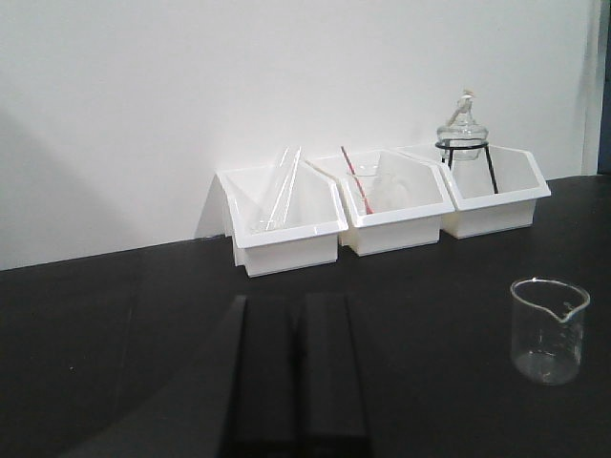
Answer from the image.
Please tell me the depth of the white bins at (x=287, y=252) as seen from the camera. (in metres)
0.640

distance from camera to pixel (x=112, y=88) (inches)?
28.7

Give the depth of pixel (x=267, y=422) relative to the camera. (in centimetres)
7.7

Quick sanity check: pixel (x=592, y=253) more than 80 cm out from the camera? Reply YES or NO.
NO.

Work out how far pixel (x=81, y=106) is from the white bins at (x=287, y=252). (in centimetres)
39.4

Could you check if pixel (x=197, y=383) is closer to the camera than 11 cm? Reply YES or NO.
YES.

